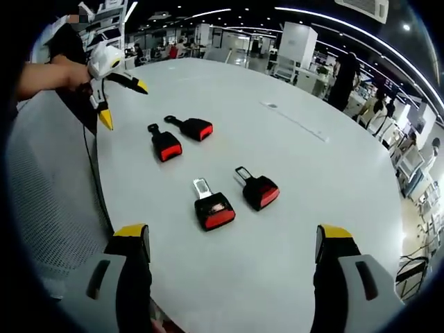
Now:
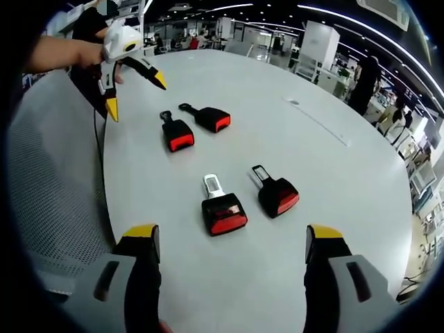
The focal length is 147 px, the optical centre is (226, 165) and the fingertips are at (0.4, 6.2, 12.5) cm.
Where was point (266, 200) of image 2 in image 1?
[249, 196]
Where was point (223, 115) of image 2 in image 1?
[206, 124]
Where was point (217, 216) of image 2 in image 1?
[209, 213]
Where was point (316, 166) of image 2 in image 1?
[294, 164]
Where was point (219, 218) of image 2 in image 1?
[211, 215]
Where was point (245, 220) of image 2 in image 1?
[233, 215]
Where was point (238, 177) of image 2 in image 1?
[224, 179]
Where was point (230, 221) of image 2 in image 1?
[220, 217]
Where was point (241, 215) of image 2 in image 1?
[229, 210]
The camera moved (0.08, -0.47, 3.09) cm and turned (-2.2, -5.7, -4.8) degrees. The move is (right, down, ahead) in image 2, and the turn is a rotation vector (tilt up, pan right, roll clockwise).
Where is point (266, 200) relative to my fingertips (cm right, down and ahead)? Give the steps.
Match in image 1: (249, 196)
Lens distortion: small
Corrected for the turn = (249, 196) rotated by (2.2, 5.7, 4.8) degrees = (262, 193)
Parallax in y = 193 - 200 = -7 px, too small to triangulate
Depth by eye: about 20.2 cm
Right of the camera: about 5.7 cm
Down from the camera: about 5.0 cm
Offset = (right, down, depth) - fingertips = (5.7, 5.0, 20.2) - (0.4, 6.2, 12.5) = (5.3, -1.2, 7.7) cm
If I closed now, would that point be between the fingertips? no
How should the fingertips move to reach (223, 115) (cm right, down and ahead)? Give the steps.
Match in image 1: (206, 124)
Lens distortion: small
Corrected for the turn = (206, 124) rotated by (2.2, 5.7, 4.8) degrees = (224, 117)
Parallax in y = 117 - 115 = 2 px, too small to triangulate
Depth by eye: about 31.5 cm
Right of the camera: about -0.6 cm
Down from the camera: about -11.1 cm
Offset = (right, down, depth) - fingertips = (-0.6, -11.1, 31.5) - (0.4, 6.2, 12.5) = (-1.0, -17.3, 19.0) cm
If I closed now, would that point be between the fingertips? no
